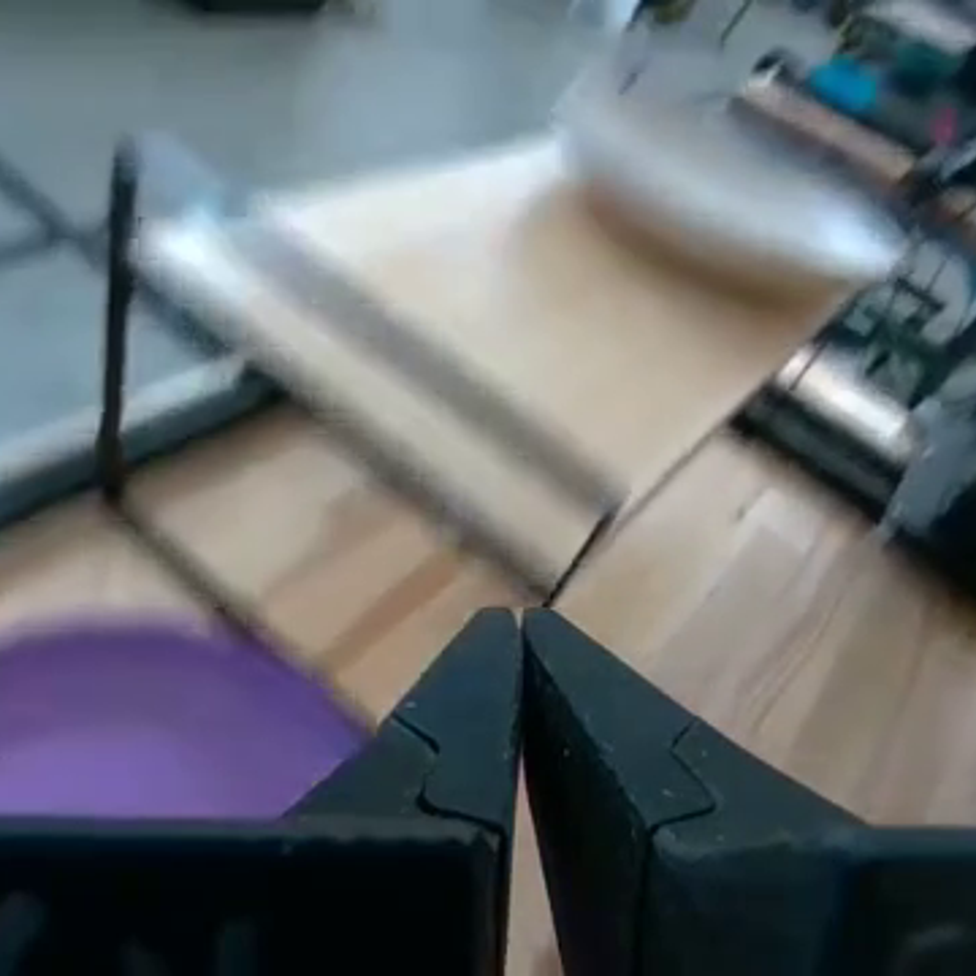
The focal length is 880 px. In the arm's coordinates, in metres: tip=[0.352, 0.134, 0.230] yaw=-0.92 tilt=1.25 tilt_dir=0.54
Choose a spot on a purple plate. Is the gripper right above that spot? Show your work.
Purple plate: at (52, 774)
Where the gripper would land: below the image
Error right in the image ~ -0.087 m
Error up in the image ~ 0.105 m
Image right, in the arm's axes = (cos(yaw), sin(yaw)) = (cos(-0.92), sin(-0.92)) = (0.606, -0.796)
Image up, in the arm's axes = (-sin(yaw), cos(yaw)) = (0.796, 0.606)
Move = error right * image right + error up * image up = -0.087 * (0.606, -0.796) + 0.105 * (0.796, 0.606) = (0.031, 0.133) m
New position = tip + move = (0.352, 0.134) + (0.031, 0.133) = (0.383, 0.267) m
Length of the move = sqrt(0.031**2 + 0.133**2) = 0.137 m
Lined up (within 0.02 m)? 0.137 >= 0.02, so no
